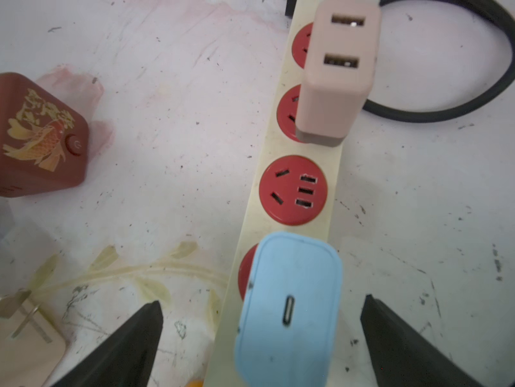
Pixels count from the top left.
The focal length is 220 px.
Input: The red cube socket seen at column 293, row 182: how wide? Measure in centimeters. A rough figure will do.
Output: 4 cm.
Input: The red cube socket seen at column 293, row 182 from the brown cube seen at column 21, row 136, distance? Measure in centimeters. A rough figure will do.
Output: 16 cm.
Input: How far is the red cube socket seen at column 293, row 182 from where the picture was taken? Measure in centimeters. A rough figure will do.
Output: 12 cm.
